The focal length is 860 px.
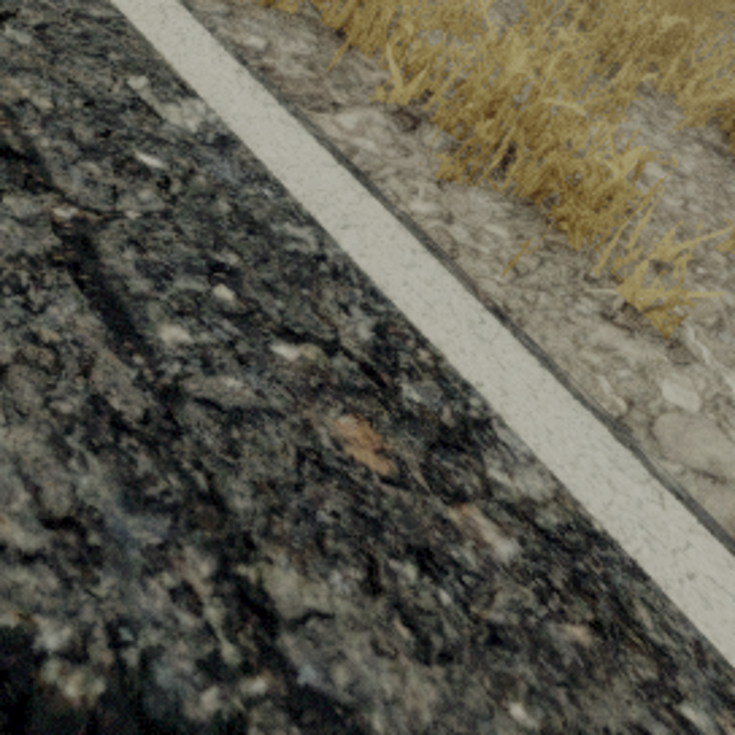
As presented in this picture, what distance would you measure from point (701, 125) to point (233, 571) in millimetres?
2231

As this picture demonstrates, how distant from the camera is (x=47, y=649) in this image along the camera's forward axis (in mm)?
660

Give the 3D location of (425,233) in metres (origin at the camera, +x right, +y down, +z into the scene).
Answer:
(0.09, -0.24, 1.53)

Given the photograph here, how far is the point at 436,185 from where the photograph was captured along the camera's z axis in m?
1.68

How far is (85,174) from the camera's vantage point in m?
1.05

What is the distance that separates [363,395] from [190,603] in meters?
0.36

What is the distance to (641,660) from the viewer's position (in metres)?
0.97

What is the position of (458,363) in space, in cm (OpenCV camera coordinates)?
(11, -1, 116)

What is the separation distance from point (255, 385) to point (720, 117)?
7.32 ft

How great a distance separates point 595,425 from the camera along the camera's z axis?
3.99ft

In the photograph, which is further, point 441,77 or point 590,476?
point 441,77

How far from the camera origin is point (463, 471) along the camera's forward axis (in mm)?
1026

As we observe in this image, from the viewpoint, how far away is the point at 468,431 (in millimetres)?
1078

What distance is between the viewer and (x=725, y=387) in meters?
1.66

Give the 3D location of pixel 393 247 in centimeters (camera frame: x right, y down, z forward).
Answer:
(3, -18, 128)

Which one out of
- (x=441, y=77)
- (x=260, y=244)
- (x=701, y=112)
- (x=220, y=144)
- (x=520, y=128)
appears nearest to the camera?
(x=260, y=244)

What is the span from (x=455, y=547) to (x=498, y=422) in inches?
8.6

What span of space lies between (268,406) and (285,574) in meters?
0.19

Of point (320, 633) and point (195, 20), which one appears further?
point (195, 20)

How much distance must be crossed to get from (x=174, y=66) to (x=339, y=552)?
87cm

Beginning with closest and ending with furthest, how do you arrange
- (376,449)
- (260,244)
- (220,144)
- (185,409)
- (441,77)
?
(185,409), (376,449), (260,244), (220,144), (441,77)

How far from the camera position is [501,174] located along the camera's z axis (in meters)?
1.88

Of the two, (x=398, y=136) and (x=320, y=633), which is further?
(x=398, y=136)
